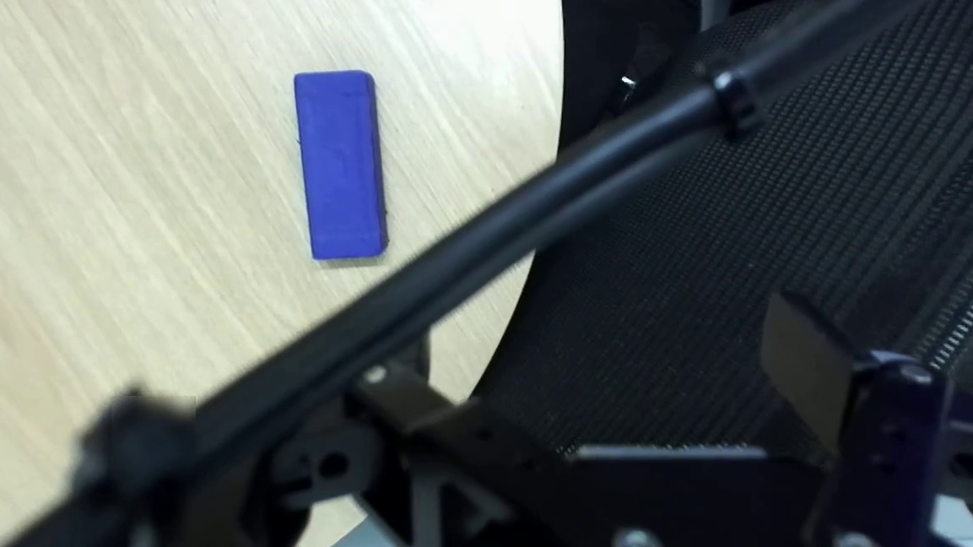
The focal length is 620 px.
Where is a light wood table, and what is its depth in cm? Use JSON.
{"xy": [144, 193], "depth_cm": 43.8}
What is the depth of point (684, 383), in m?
0.35
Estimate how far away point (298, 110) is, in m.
0.41
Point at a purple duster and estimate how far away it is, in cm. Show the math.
Position in the image: (341, 165)
Endpoints: (333, 72), (349, 258)
Size in the image = √((349 − 333)² + (258 − 72)²) = 187 px
True size ≈ 12.5 cm
Distance = focal length × true size / size in the image = 620 × 12.5 / 187 = 41.4 cm
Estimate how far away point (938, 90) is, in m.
0.30
